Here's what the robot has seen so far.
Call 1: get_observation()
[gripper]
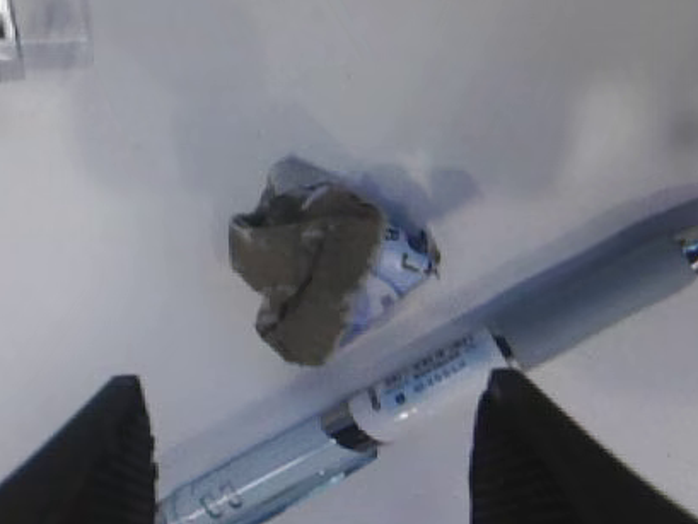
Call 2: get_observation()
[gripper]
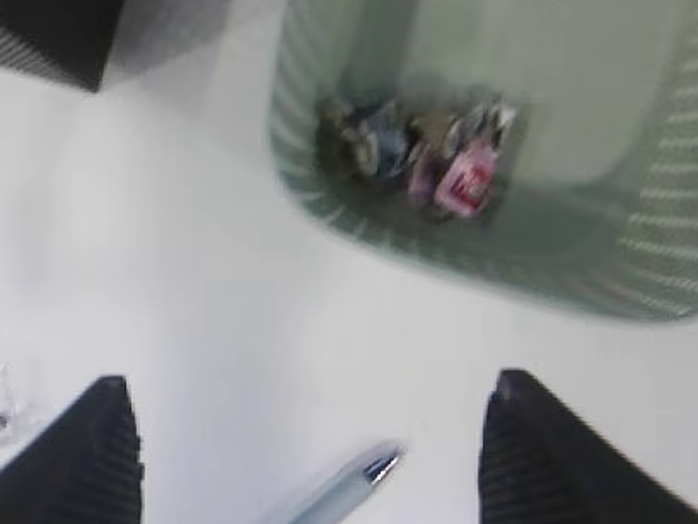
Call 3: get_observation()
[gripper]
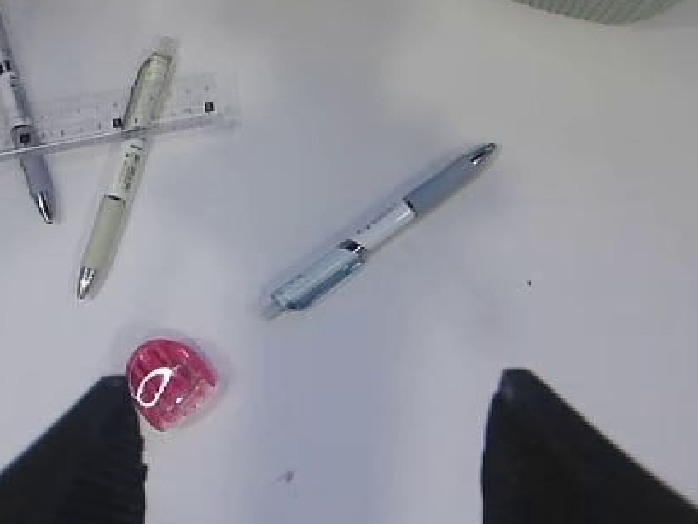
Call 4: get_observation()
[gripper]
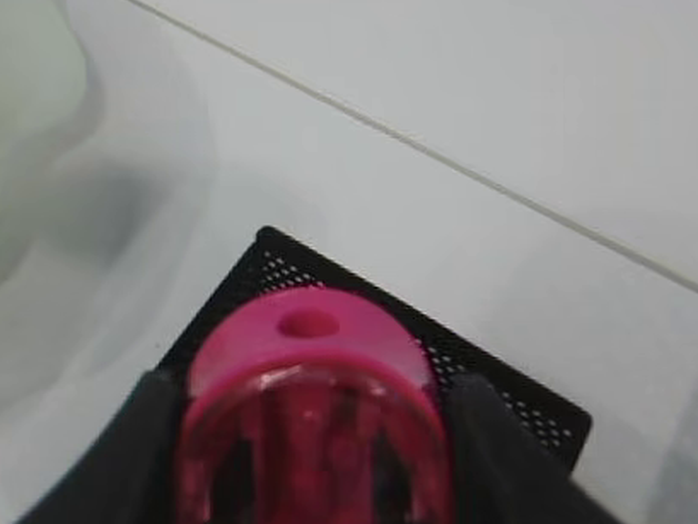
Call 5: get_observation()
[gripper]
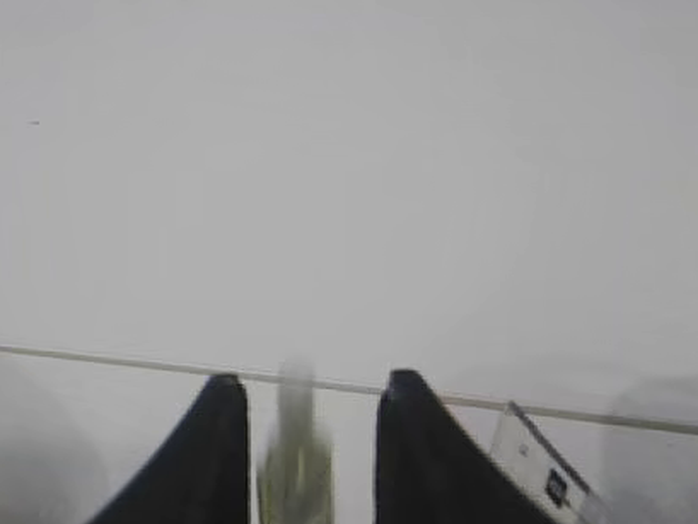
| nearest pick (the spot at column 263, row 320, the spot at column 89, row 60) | The spot at column 263, row 320. |
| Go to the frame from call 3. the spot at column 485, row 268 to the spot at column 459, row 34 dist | 12.9 cm. |
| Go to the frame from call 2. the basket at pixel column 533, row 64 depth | 33.0 cm. |
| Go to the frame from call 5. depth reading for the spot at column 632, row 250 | 41.3 cm. |
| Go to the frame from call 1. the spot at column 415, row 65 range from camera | 16.5 cm. |
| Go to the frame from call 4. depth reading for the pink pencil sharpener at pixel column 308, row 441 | 10.3 cm. |
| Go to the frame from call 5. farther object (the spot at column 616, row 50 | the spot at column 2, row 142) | The spot at column 616, row 50. |
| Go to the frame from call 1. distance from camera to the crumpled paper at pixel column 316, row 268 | 15.2 cm. |
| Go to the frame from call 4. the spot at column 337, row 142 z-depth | 31.9 cm. |
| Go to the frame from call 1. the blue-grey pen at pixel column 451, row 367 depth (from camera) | 17.4 cm. |
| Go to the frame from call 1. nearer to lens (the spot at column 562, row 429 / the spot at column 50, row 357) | The spot at column 562, row 429. |
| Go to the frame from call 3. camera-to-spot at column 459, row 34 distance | 45.0 cm. |
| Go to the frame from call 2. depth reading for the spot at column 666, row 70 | 32.9 cm. |
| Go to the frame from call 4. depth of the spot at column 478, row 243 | 30.5 cm. |
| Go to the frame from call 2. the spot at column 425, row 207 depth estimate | 32.0 cm. |
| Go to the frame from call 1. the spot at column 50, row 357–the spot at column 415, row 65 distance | 10.1 cm. |
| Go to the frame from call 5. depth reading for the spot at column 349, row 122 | 48.3 cm. |
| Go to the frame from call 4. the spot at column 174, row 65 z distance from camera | 32.7 cm. |
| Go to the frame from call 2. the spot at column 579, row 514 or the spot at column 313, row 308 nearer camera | The spot at column 579, row 514. |
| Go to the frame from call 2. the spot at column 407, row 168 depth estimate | 31.7 cm. |
